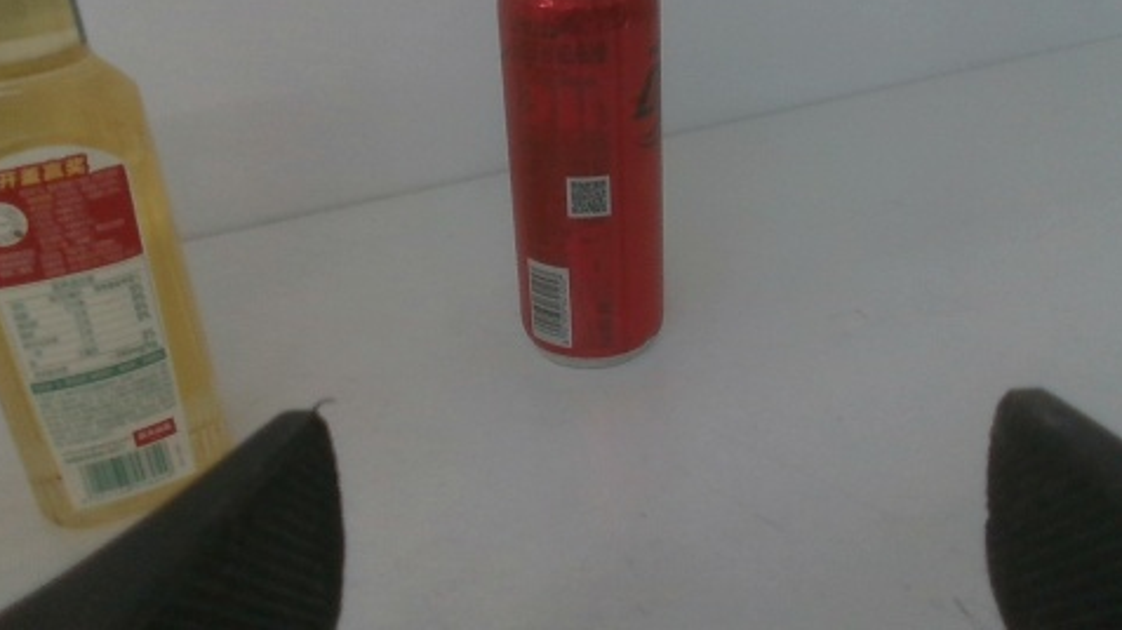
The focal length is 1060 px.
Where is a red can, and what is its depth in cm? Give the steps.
Position in the image: (582, 31)
Endpoints: (511, 158), (659, 156)
Span in pixels = sqrt((659 - 511)^2 + (158 - 156)^2) = 148 px
True span ≈ 5.1 cm
Depth = focal length * true span / span in pixels = 1060 * 5.1 / 148 = 36.5 cm
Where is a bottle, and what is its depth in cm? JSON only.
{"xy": [27, 135], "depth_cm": 28.4}
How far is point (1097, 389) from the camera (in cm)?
38.4
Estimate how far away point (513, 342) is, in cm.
43.2
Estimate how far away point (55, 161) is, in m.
0.29
